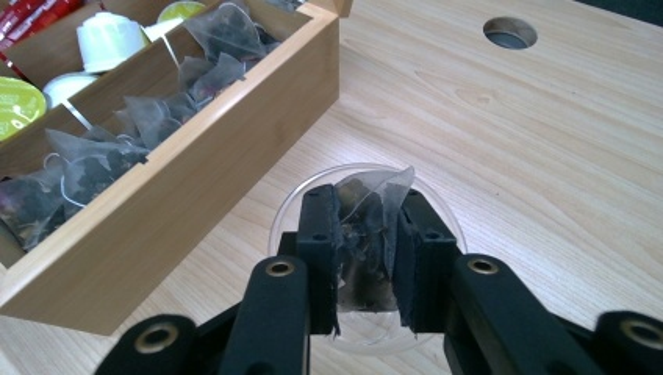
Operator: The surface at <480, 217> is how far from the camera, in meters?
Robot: 0.227
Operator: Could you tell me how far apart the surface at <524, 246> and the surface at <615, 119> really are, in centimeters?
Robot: 14.6
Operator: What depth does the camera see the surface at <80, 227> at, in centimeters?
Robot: 14.7
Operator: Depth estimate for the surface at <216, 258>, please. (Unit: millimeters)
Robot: 216
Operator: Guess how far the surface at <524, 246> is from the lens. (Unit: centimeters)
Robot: 21.7
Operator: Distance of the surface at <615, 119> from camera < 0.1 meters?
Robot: no
